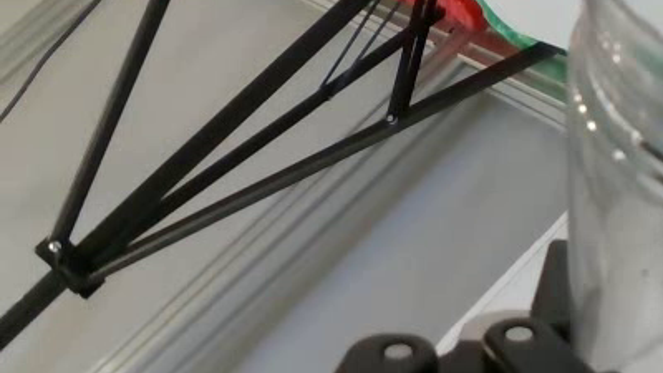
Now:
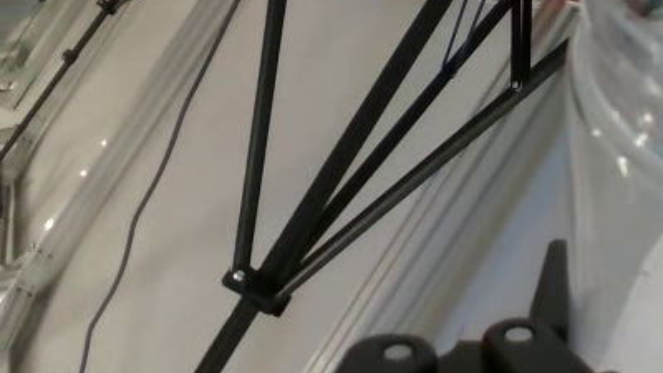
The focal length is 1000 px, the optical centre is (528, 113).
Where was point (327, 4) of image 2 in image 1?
[216, 2]
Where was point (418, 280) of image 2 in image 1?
[242, 295]
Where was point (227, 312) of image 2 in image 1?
[31, 284]
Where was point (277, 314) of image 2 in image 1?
[85, 296]
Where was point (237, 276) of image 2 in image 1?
[53, 246]
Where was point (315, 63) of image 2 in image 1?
[189, 58]
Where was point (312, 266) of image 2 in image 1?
[137, 252]
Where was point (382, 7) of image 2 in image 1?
[272, 18]
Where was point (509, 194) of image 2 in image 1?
[356, 228]
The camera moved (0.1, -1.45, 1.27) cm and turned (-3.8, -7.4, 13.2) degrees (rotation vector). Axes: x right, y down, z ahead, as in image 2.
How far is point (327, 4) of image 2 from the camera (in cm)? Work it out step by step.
Same point in image 1: (216, 2)
Lens distortion: small
Corrected for the turn = (216, 2) rotated by (3.8, 7.4, -13.2) degrees = (326, -2)
Parallax in y = -2 - 4 = -6 px, too small to triangulate
Estimated depth: about 213.9 cm
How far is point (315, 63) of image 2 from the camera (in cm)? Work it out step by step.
Same point in image 1: (189, 58)
Lens distortion: small
Corrected for the turn = (189, 58) rotated by (3.8, 7.4, -13.2) degrees = (315, 57)
Parallax in y = 57 - 63 = -6 px, too small to triangulate
Estimated depth: about 201.6 cm
